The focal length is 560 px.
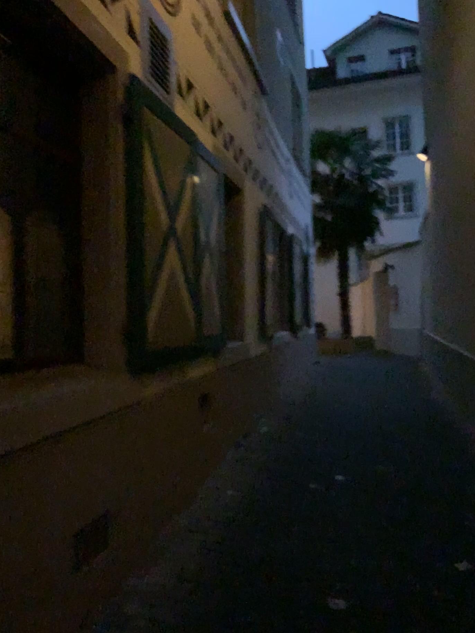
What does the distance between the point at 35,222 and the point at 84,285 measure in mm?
406

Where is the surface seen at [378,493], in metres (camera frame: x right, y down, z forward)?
(0.96, 1.20, 3.80)

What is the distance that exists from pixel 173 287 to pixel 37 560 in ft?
5.53

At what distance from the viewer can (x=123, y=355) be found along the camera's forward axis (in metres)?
2.79

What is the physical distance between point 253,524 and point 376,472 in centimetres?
133

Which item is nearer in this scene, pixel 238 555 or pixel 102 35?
pixel 102 35

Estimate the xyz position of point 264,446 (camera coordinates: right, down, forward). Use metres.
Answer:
(0.24, 1.14, 4.91)

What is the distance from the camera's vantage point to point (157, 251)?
3.08 meters

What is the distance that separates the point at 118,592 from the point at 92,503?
0.50 meters

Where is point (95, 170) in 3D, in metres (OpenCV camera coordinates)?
(-0.71, -0.73, 2.77)

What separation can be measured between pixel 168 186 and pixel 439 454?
10.1ft

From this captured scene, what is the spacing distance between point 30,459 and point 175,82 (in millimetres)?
2723

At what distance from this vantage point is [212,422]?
175 inches

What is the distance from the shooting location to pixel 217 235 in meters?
4.35

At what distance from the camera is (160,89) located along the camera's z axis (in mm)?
3190

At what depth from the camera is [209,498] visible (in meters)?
3.68

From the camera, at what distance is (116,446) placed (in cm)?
268

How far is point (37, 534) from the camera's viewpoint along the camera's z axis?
6.63ft

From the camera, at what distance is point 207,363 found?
4232 millimetres
